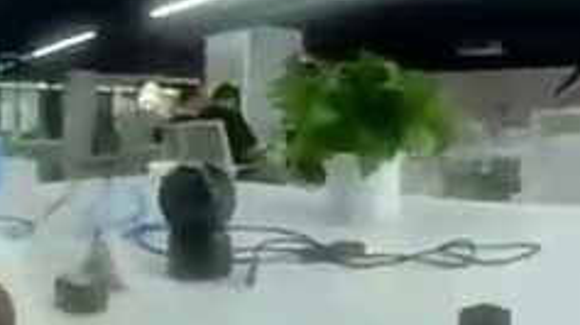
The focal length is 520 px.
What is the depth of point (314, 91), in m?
0.916
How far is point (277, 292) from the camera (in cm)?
54.5
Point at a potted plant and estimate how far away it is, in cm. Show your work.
Location: (358, 116)
Edge pixels: (312, 179), (398, 66)
Span in the image = √((398 - 312)² + (179 - 66)²) = 142 px
Actual span ≈ 26.2 cm
Distance = focal length · actual span / span in the image = 520 · 26.2 / 142 = 95.9 cm
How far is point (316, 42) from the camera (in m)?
5.665
